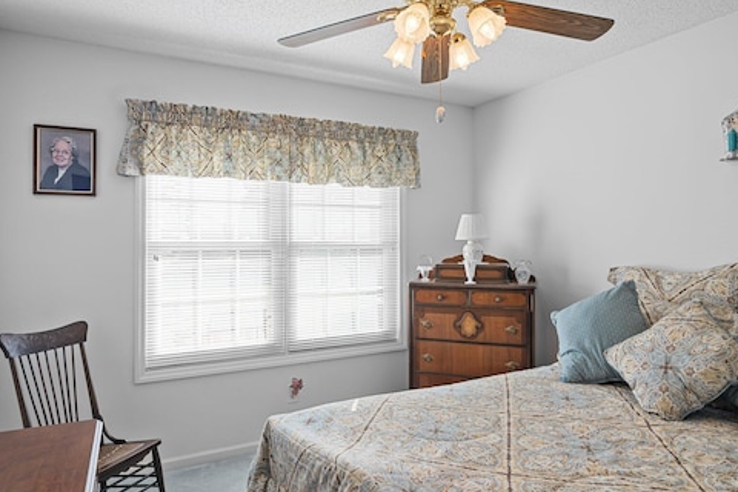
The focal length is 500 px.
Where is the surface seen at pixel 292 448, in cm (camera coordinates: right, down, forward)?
(-28, 75, 185)

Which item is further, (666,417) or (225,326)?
(225,326)

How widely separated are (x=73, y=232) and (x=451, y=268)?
255 cm

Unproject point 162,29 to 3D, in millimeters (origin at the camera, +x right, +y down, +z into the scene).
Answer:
(-1158, -1206, 2779)

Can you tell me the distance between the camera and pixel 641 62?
3238mm

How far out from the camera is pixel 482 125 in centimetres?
447

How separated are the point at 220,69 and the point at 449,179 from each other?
2.08 metres

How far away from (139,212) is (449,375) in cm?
237

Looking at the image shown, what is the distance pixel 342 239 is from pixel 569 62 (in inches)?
79.3

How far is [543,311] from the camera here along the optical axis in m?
3.95

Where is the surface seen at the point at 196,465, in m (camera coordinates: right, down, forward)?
(-1.12, 1.41, 3.20)

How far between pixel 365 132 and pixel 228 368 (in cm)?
201

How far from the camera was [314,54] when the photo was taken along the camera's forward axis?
10.7 feet

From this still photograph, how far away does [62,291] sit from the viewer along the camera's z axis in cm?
288

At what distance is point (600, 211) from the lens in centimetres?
352

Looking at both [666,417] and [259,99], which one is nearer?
[666,417]

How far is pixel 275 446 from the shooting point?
1.96 m

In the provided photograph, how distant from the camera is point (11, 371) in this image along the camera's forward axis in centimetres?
249

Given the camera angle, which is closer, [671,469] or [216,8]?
[671,469]

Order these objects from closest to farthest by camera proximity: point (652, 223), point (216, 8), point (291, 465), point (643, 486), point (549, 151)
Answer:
1. point (643, 486)
2. point (291, 465)
3. point (216, 8)
4. point (652, 223)
5. point (549, 151)

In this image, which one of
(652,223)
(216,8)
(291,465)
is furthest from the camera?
(652,223)

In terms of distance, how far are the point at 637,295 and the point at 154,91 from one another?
3.11m

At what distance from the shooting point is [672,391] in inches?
83.6
